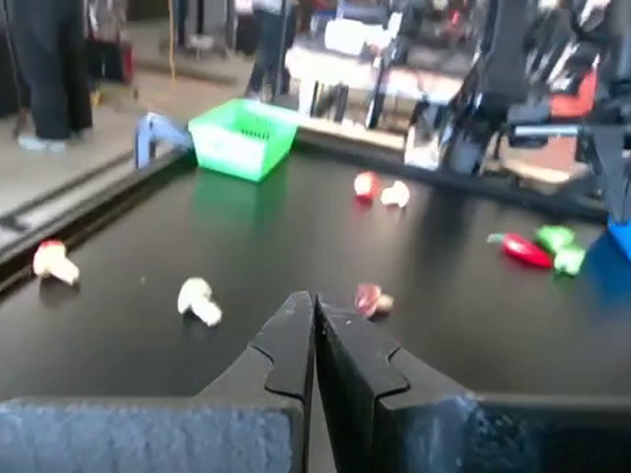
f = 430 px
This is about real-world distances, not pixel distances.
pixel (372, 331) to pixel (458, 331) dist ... 302 mm
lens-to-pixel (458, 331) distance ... 359 mm
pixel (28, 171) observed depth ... 2282 mm
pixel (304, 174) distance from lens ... 593 mm
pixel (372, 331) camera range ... 82 mm
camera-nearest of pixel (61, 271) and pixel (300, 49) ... pixel (61, 271)
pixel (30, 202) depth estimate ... 2007 mm
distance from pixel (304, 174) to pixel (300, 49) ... 1245 mm
